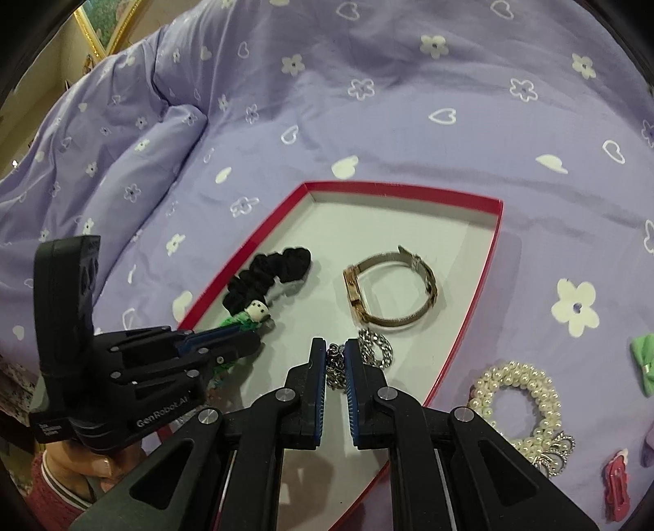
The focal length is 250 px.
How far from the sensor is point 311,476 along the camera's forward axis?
0.378 ft

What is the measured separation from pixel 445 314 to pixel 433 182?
0.451 feet

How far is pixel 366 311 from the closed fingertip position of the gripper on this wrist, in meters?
0.039

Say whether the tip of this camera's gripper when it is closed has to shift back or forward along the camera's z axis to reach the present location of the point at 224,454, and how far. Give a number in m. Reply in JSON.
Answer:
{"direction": "back", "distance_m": 0.072}

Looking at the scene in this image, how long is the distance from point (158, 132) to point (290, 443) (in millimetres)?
734

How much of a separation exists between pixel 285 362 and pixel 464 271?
14.4 centimetres

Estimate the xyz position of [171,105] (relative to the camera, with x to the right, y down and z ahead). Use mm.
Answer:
(-509, -552, 527)

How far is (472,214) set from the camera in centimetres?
17.1

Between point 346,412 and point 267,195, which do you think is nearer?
point 346,412

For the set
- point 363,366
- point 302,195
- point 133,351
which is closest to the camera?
point 363,366

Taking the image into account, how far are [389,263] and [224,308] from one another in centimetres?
16.4

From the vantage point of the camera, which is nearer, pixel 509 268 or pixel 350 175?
pixel 509 268

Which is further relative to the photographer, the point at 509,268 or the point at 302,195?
the point at 302,195

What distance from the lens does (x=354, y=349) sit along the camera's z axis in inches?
4.20

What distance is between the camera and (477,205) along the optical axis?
16.2cm

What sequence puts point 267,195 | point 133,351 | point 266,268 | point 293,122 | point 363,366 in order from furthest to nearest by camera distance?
point 293,122
point 267,195
point 266,268
point 133,351
point 363,366

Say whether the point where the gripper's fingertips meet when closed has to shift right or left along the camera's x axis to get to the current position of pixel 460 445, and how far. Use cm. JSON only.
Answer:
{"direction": "right", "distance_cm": 3.4}

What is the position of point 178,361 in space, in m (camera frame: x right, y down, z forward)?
(-0.092, 0.049, 0.125)

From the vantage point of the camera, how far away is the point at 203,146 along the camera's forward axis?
51.0 cm

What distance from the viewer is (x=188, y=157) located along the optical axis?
1.757 ft

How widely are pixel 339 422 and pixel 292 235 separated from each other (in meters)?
0.191

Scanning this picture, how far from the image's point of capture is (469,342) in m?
0.132

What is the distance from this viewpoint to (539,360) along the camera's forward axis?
0.348 feet

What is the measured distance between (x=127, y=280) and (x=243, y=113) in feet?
1.359

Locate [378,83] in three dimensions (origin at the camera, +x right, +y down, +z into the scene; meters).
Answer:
(0.070, -0.299, 0.292)

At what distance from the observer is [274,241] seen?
26.4 cm

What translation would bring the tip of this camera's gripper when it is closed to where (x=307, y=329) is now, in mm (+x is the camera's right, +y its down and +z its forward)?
(-19, 0, 56)
